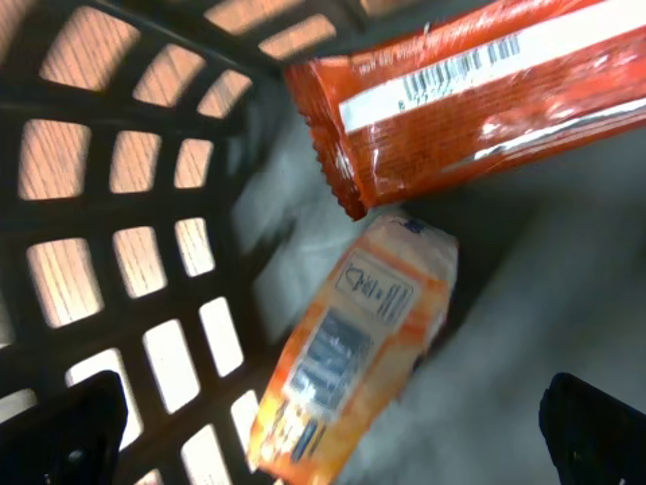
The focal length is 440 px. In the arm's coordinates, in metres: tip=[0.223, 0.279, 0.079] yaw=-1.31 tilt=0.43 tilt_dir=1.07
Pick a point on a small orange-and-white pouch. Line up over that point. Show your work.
Small orange-and-white pouch: pixel (360, 336)
Spot straight below the gripper: (343, 372)
Gap right in the picture: about 0.004 m
Gap up in the picture: about 0.009 m
Picture right, in the arm's axes = (cos(yaw), sin(yaw)) = (cos(-1.31), sin(-1.31)) = (0.258, -0.966)
Picture up, in the arm's axes = (-sin(yaw), cos(yaw)) = (0.966, 0.258)
Move = gap right * picture right + gap up * picture up = 0.004 * (0.258, -0.966) + 0.009 * (0.966, 0.258) = (0.010, -0.002) m
Goal = tip + move = (0.223, 0.279) + (0.010, -0.002) = (0.233, 0.277) m
Distance to move = sqrt(0.010^2 + (-0.002)^2) = 0.010 m
Lined up to begin with (within 0.02 m)? 0.010 < 0.02, so yes
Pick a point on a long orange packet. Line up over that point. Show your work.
Long orange packet: pixel (516, 74)
Spot straight below the gripper: (343, 372)
Gap right in the picture: about 0.037 m
Gap up in the picture: about 0.074 m
Picture right, in the arm's axes = (cos(yaw), sin(yaw)) = (cos(-1.31), sin(-1.31)) = (0.258, -0.966)
Picture up, in the arm's axes = (-sin(yaw), cos(yaw)) = (0.966, 0.258)
Move = gap right * picture right + gap up * picture up = 0.037 * (0.258, -0.966) + 0.074 * (0.966, 0.258) = (0.081, -0.017) m
Goal = tip + move = (0.223, 0.279) + (0.081, -0.017) = (0.304, 0.262) m
Distance to move = sqrt(0.081^2 + (-0.017)^2) = 0.083 m
Lined up to begin with (within 0.02 m)? 0.083 >= 0.02, so no
